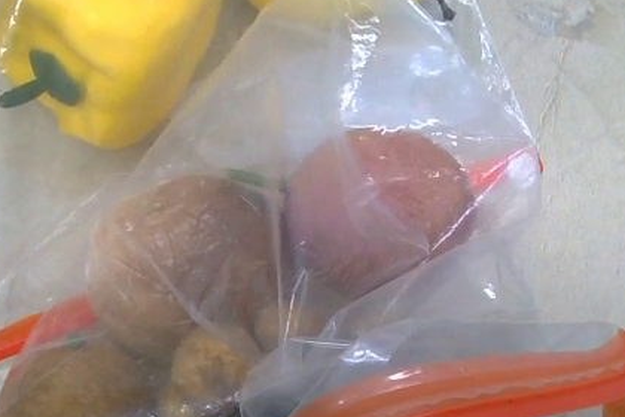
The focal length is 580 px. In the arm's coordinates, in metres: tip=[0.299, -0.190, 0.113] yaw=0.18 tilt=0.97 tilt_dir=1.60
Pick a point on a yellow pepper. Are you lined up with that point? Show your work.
Yellow pepper: at (100, 23)
Going straight down, the gripper lands at: (247, 382)
Error right in the picture ≈ -0.055 m
Error up in the picture ≈ 0.112 m
Picture right, in the arm's axes = (cos(yaw), sin(yaw)) = (cos(0.18), sin(0.18)) = (0.984, 0.179)
Picture up, in the arm's axes = (-sin(yaw), cos(yaw)) = (-0.179, 0.984)
Move = error right × picture right + error up × picture up = -0.055 × (0.984, 0.179) + 0.112 × (-0.179, 0.984) = (-0.074, 0.100) m
New position = tip + move = (0.299, -0.190) + (-0.074, 0.100) = (0.225, -0.090) m
Distance to move = √((-0.074)² + 0.100²) = 0.124 m
Lined up (within 0.02 m)? 0.124 ≥ 0.02, so no
